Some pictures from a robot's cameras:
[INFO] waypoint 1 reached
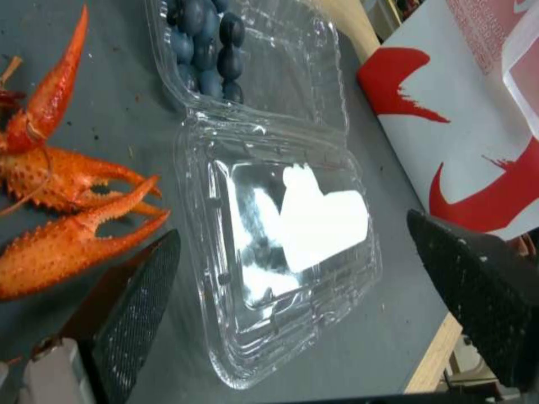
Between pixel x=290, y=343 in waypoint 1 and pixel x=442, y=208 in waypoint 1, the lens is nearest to pixel x=290, y=343 in waypoint 1.
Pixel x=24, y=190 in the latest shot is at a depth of 10 cm.
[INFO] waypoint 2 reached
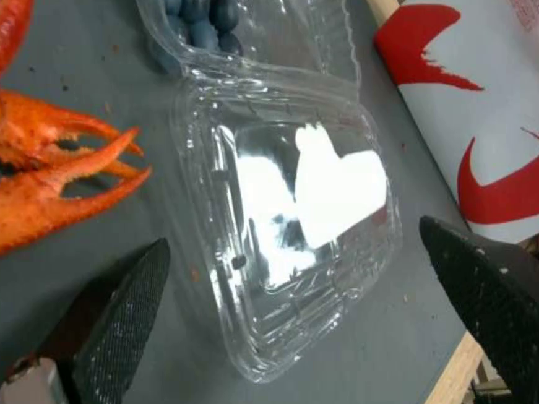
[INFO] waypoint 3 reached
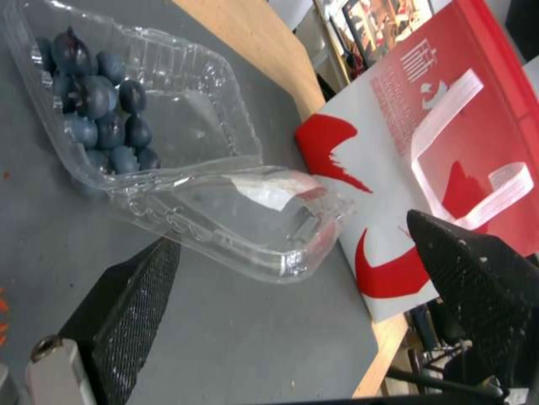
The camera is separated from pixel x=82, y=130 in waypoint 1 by 13 cm.
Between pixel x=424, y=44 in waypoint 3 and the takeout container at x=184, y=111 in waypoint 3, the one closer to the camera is the takeout container at x=184, y=111 in waypoint 3.
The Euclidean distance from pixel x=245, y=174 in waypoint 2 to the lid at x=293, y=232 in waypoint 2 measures 4 cm.
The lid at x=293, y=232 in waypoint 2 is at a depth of 19 cm.
